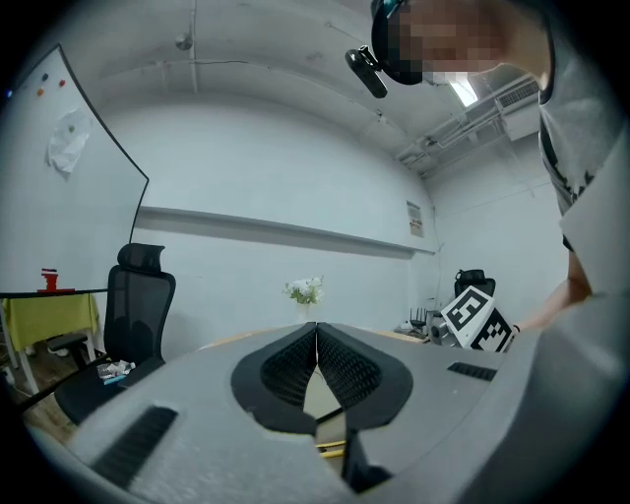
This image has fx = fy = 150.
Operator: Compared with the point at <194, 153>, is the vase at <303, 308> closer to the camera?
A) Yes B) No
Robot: A
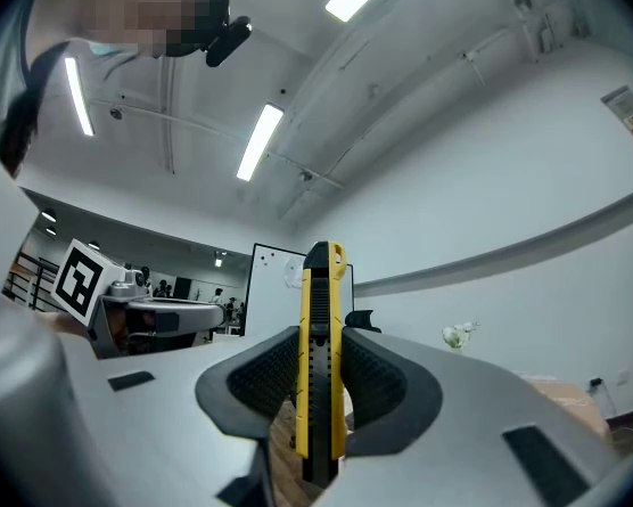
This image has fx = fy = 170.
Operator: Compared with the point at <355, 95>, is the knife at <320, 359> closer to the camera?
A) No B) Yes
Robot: B
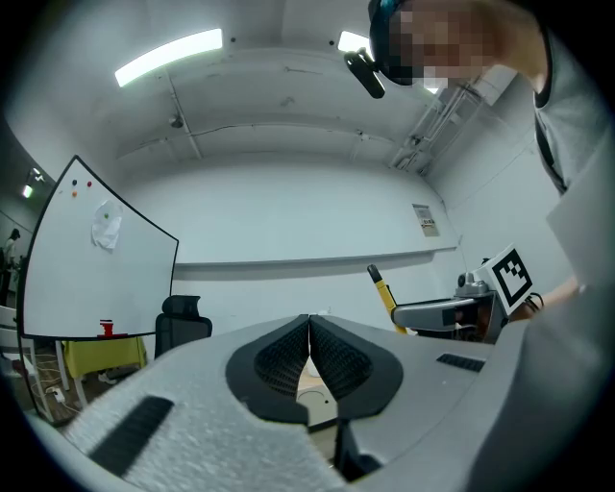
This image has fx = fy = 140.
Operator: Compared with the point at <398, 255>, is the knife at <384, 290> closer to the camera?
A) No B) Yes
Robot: B
